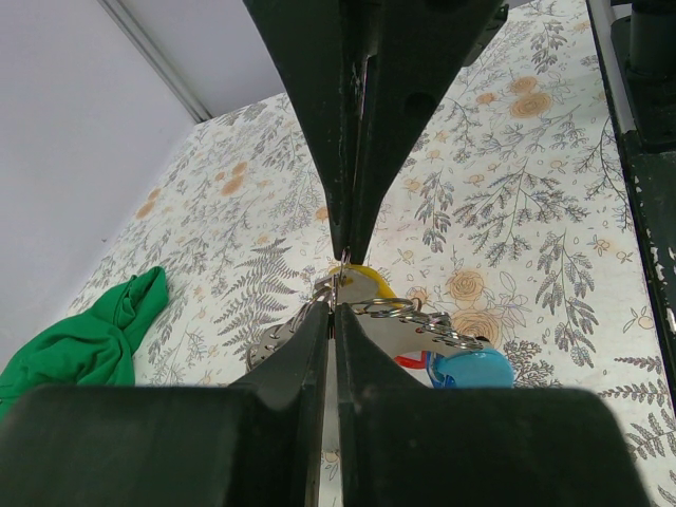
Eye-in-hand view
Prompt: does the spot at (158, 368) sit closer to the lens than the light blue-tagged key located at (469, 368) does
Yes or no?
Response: no

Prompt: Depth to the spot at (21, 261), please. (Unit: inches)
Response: 23.0 inches

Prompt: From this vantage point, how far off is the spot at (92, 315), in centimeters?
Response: 47.2 centimeters

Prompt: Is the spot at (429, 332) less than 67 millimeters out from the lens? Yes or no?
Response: no

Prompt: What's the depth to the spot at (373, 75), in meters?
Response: 0.096 meters

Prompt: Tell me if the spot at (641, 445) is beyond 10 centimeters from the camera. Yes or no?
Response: yes

